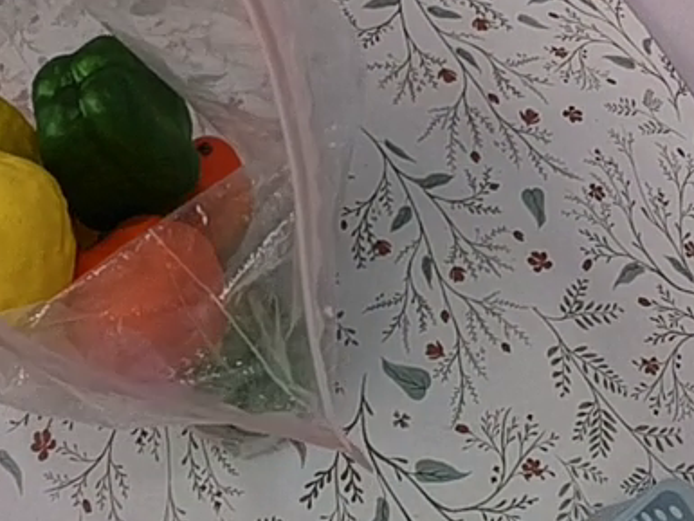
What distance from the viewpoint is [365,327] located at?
0.39 metres

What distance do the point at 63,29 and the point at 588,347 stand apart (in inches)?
19.39

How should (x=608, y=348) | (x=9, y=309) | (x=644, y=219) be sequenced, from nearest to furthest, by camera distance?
(x=9, y=309), (x=608, y=348), (x=644, y=219)

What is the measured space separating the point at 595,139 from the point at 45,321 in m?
0.42

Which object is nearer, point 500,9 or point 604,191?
point 604,191

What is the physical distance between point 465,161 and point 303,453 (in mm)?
236

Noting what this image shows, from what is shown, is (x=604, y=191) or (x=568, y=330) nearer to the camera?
(x=568, y=330)

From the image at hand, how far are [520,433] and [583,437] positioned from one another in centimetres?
4.3

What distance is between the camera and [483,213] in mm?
424

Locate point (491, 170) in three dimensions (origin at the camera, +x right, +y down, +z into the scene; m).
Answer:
(0.106, -0.066, 0.440)

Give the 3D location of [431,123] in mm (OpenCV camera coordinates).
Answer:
(64, -104, 454)

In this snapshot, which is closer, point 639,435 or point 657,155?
point 639,435

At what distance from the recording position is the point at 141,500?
33.4cm

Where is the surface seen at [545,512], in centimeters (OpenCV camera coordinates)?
(11.9, 15.5, 34.1)

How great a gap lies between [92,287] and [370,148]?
0.28 meters

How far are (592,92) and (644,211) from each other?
0.12 metres

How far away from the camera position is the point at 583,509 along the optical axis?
342mm

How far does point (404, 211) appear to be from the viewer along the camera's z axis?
1.384 feet

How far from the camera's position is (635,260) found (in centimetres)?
41.5

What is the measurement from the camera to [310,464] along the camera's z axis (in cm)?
34.9

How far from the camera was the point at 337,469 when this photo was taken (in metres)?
0.35

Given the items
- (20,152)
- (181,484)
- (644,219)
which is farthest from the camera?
(644,219)

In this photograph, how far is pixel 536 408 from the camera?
0.37 m
